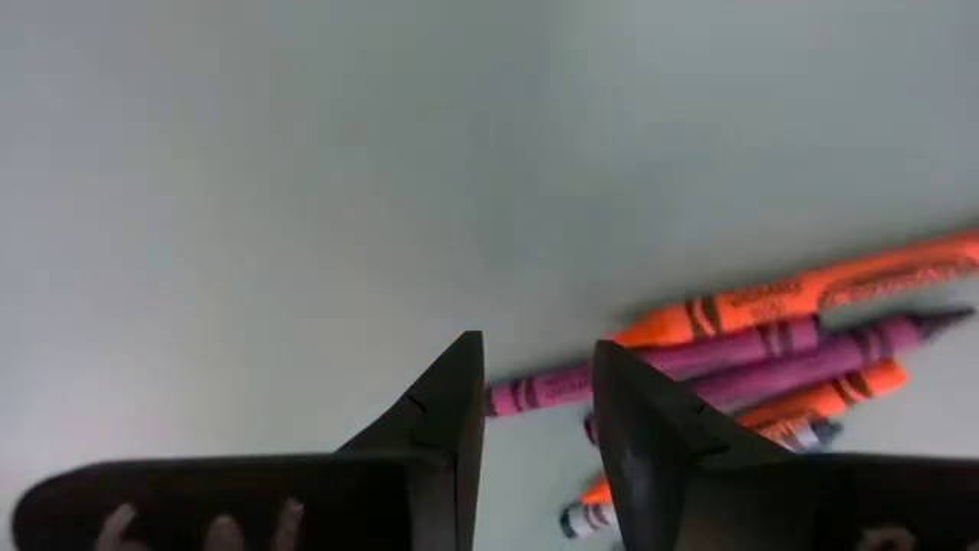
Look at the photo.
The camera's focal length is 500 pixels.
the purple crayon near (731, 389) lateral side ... right
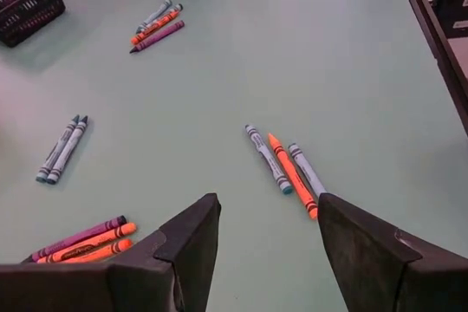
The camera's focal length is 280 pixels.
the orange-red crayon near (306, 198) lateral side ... right
